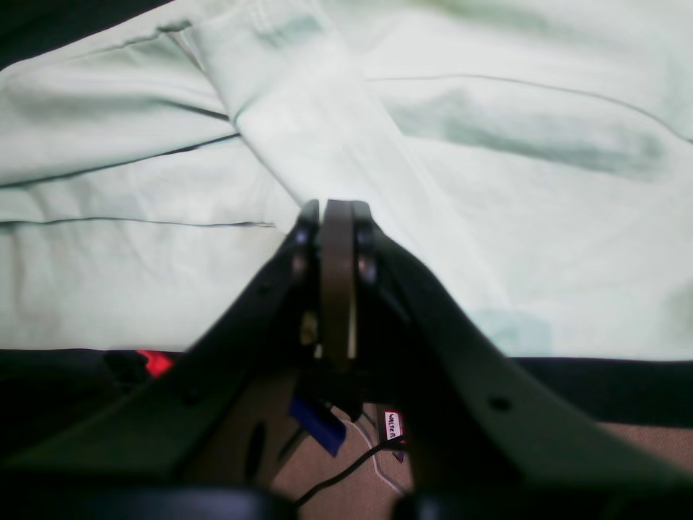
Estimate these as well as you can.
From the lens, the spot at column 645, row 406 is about 6.9 inches away.
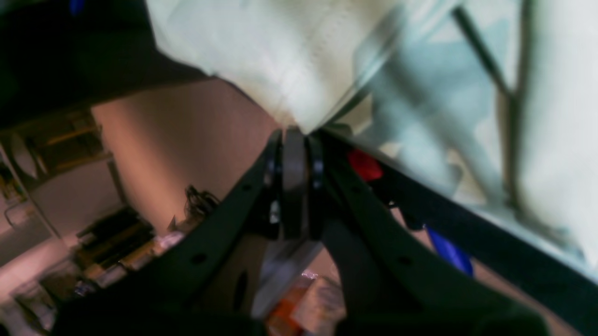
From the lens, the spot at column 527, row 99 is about 3.4 inches away.
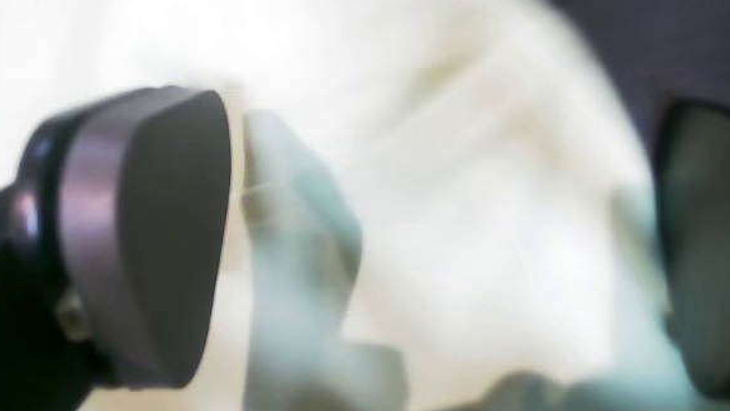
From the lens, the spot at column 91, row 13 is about 5.1 inches away.
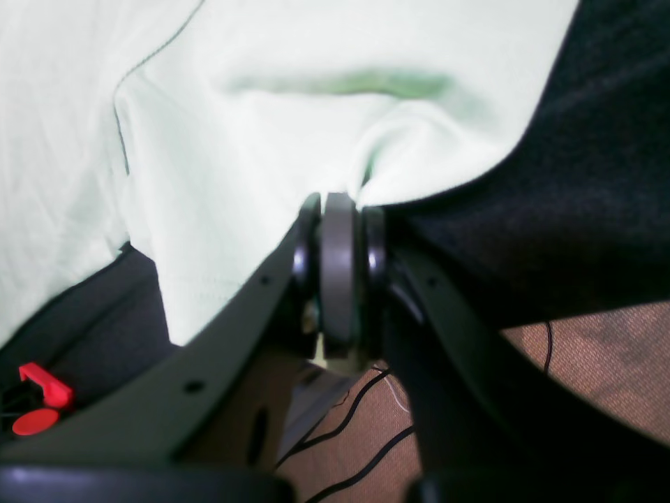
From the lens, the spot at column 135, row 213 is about 6.8 inches away.
